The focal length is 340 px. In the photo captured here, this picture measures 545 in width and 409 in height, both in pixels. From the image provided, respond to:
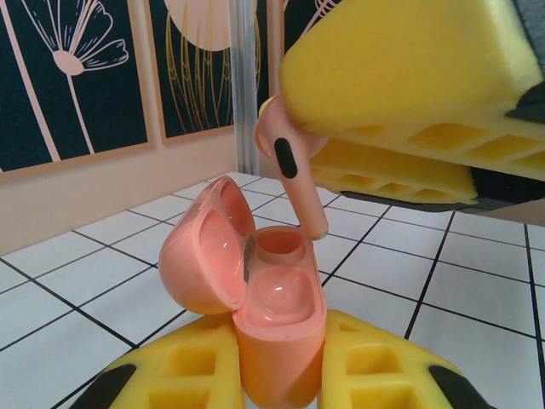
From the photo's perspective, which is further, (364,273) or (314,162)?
(364,273)

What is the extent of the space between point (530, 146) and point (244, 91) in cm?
78.6

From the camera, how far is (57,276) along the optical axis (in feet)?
1.338

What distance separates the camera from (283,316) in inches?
3.01

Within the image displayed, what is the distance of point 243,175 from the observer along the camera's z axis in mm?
805

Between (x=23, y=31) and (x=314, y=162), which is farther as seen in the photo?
(x=23, y=31)

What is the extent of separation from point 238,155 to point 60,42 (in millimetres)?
446

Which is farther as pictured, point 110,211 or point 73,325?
point 110,211

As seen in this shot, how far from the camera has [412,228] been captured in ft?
1.692

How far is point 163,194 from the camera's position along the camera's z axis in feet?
2.208

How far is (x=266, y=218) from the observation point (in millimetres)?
561

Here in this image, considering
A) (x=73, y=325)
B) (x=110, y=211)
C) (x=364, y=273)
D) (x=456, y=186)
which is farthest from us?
(x=110, y=211)

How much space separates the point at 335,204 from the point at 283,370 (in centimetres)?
55.7

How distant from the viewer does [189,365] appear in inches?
2.78

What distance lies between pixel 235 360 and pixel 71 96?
0.554 m

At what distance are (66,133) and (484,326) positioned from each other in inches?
23.01

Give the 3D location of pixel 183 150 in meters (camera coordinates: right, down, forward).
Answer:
(-0.181, -0.116, 0.698)

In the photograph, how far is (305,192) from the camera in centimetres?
6.8

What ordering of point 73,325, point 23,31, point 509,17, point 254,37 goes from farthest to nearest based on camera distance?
point 254,37
point 23,31
point 73,325
point 509,17

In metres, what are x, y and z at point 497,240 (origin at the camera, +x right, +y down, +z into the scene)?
(0.321, 0.048, 0.472)

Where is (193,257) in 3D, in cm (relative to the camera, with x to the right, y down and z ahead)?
(-1.5, 1.0, 6.5)

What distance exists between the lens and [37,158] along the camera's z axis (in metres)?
0.473

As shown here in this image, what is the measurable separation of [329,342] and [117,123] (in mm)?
589
